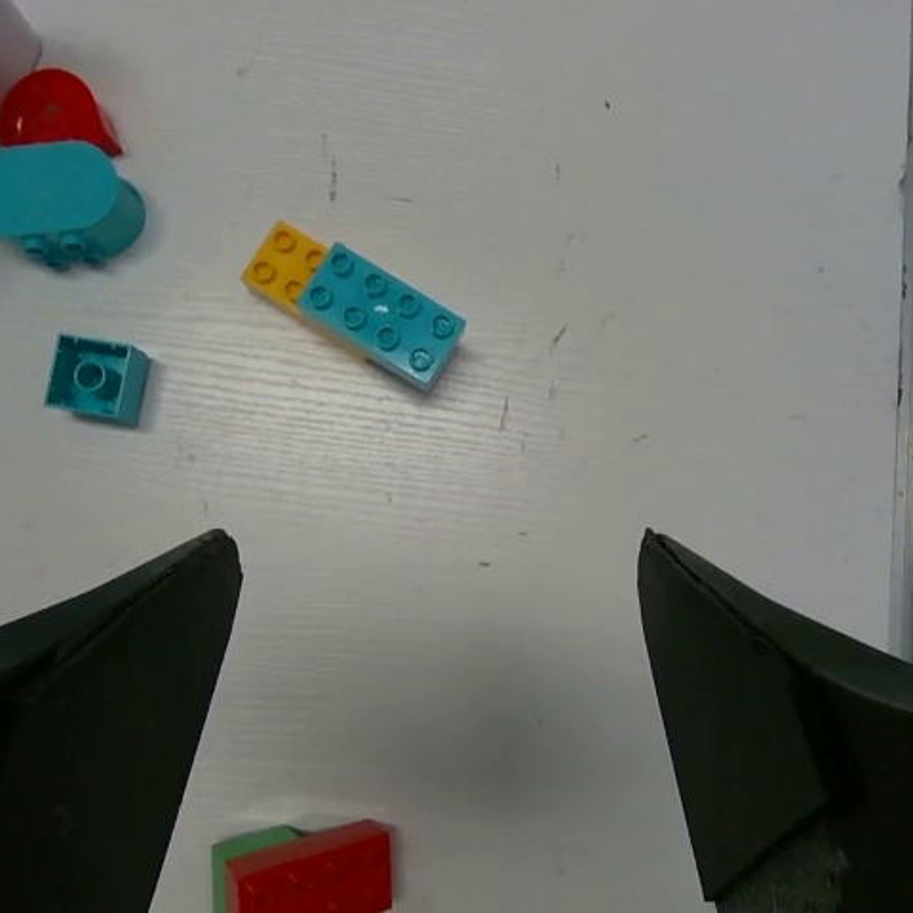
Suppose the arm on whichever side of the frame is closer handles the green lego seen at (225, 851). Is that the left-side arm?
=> yes
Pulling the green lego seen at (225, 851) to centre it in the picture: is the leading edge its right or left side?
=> right
